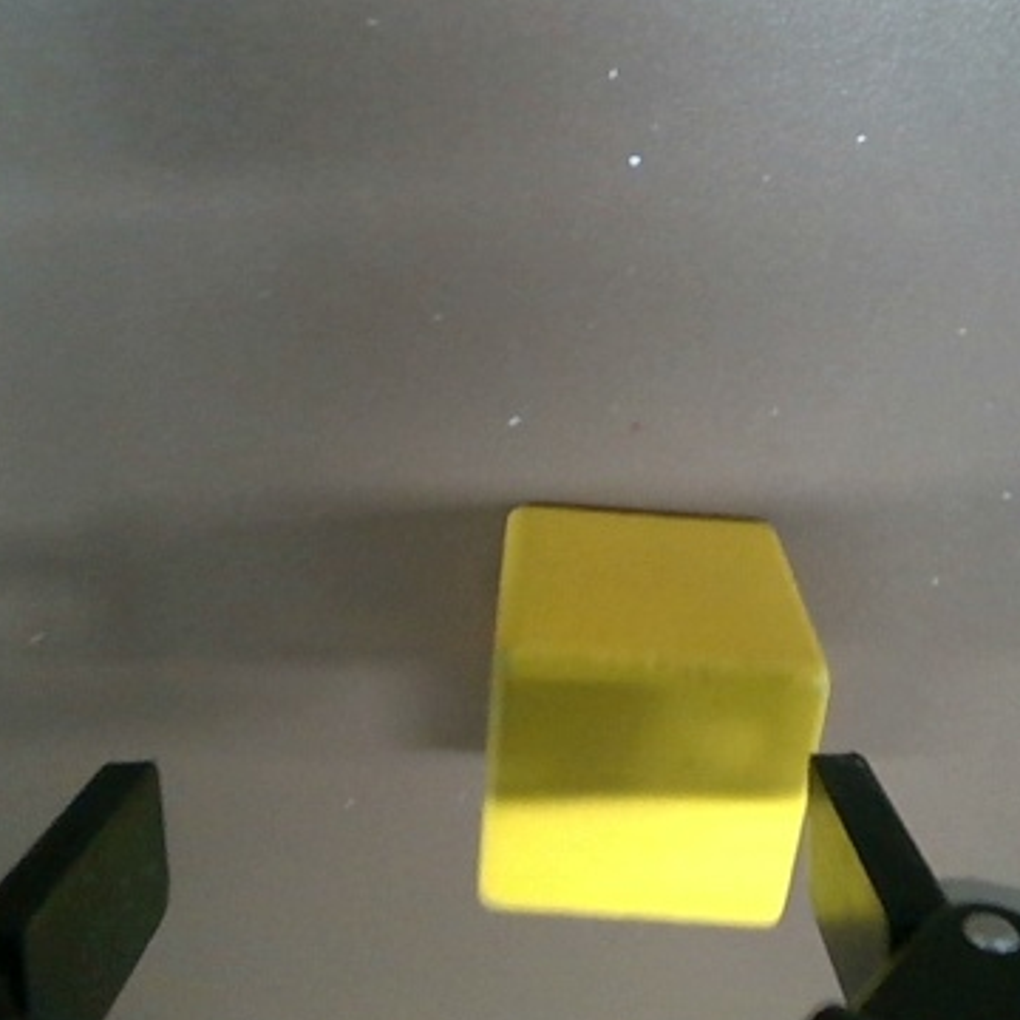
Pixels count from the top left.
How broad is the block? A rough figure will do. Spell it out.
Answer:
Five centimetres.
